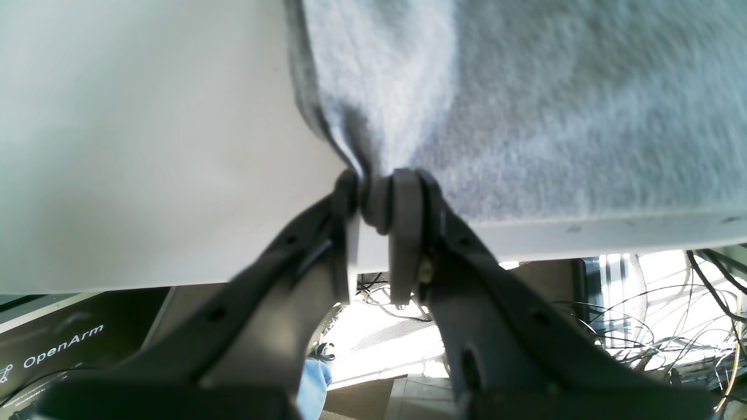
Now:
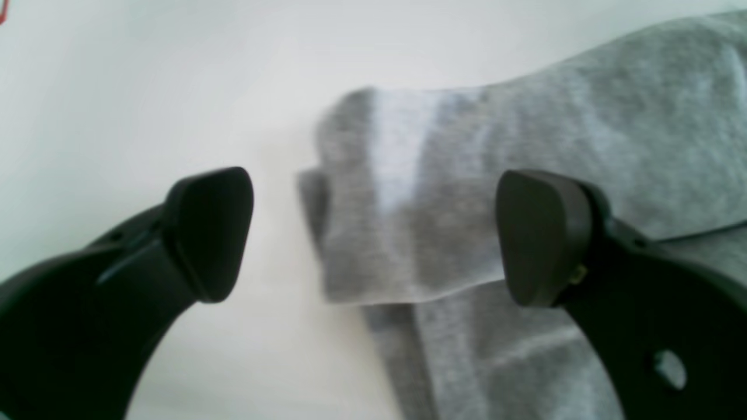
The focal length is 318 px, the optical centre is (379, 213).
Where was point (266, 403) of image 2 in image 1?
[192, 116]
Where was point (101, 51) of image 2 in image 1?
out of view
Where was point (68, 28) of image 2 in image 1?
out of view
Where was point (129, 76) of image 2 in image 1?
out of view
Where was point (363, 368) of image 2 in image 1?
[269, 82]
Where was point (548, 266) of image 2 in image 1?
on the gripper
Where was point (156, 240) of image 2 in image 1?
on the gripper
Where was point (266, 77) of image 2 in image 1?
out of view
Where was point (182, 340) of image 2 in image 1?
[126, 58]
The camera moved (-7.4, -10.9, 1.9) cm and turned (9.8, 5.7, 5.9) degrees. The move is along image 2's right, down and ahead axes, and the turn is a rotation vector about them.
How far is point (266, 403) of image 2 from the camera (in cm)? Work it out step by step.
In image 1: (192, 116)
Lens distortion: small
Corrected for the turn = (192, 116) rotated by (-9.8, -5.7, -5.9) degrees = (147, 190)
Shift in y = 190 - 403 = -213 px
Pixels from centre = 190 - 213 = -23 px
Depth = (focal length × move down - pixels from centre × move ahead) / shift = (318 × (-10.9) - (-23) × 1.9) / (-213) = (-3466.2 - (-43.7)) / (-213) = -3422.5 / (-213) = 16.1 cm
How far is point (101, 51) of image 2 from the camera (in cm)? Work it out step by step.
In image 1: out of view, so can't triangulate
Depth by eye ≈ 15.9 cm
